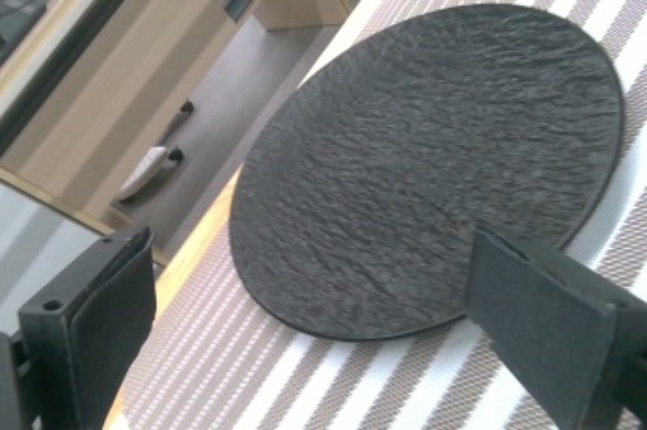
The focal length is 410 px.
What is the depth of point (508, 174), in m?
0.180
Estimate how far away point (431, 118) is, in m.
0.225
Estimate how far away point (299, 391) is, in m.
0.203
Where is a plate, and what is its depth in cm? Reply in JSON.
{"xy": [433, 159], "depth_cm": 21.2}
